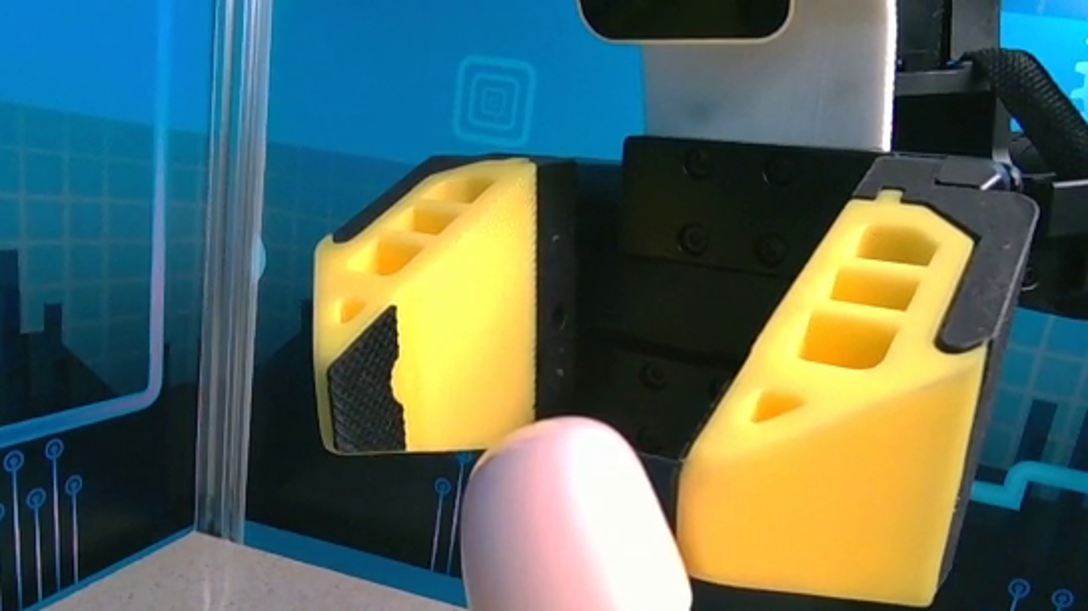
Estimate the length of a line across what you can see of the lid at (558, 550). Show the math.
Actual span ≈ 1.9 cm
Edges: (466, 582), (663, 516)
Apparent span = √((663 - 466)² + (582 - 516)²) = 208 px
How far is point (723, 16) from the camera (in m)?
0.131
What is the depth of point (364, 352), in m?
0.109
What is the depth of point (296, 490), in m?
0.853
